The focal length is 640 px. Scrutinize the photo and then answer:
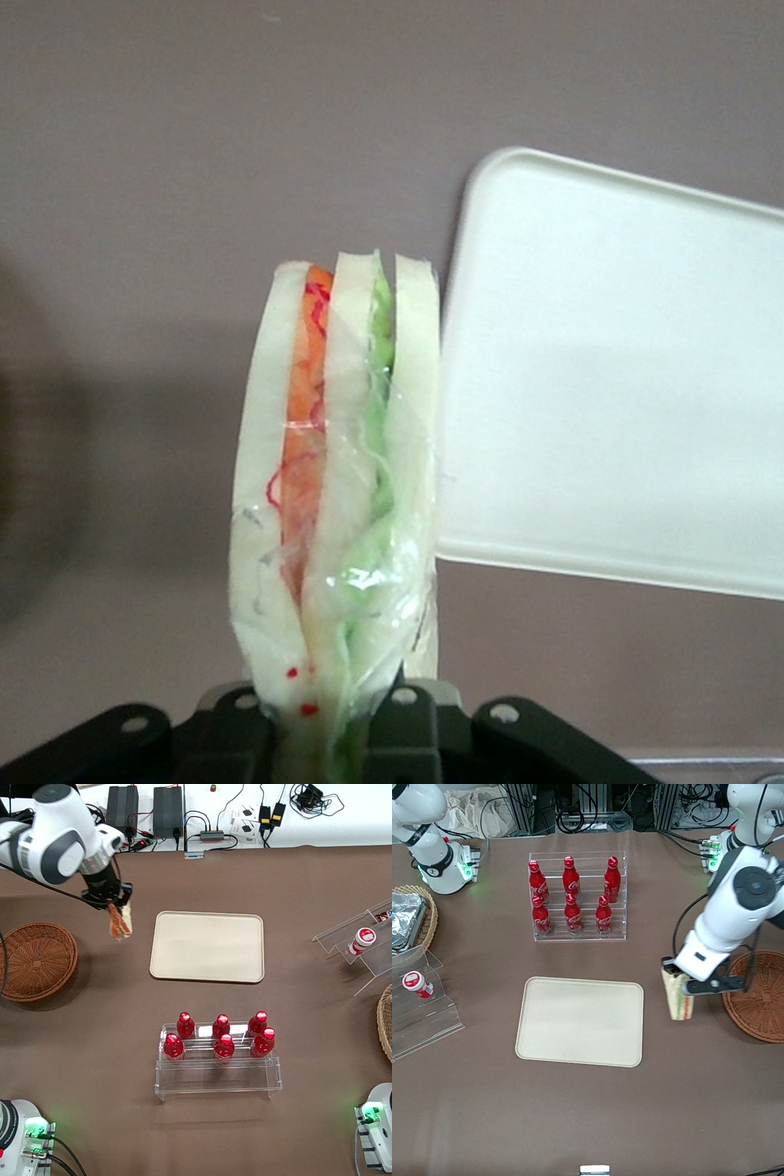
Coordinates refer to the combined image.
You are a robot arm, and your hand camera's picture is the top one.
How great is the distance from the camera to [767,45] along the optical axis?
392 millimetres

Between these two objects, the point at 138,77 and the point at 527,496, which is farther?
the point at 527,496

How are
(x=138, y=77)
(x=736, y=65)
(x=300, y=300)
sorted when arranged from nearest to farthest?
(x=300, y=300), (x=138, y=77), (x=736, y=65)

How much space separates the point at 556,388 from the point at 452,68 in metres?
0.207

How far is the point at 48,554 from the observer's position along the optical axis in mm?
404

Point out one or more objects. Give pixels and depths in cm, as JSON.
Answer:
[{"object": "tray", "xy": [683, 376], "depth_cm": 42.0}, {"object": "sandwich", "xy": [337, 492], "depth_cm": 14.0}]

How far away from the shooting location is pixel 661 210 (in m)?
0.401

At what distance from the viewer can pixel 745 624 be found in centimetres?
45.6

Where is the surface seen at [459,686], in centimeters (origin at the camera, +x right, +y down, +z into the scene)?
(4.8, 21.0, 44.4)

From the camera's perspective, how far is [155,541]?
40.9 centimetres

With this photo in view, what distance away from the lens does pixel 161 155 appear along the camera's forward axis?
375mm

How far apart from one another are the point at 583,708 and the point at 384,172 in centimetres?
40.1

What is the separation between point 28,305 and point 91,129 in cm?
10.8

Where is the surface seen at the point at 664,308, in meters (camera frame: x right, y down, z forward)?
(0.181, -0.055, 0.412)

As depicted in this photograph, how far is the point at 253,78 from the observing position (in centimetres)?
37.3

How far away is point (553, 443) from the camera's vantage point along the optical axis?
420 mm

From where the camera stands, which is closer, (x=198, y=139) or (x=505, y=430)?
(x=198, y=139)

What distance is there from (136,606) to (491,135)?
14.73 inches
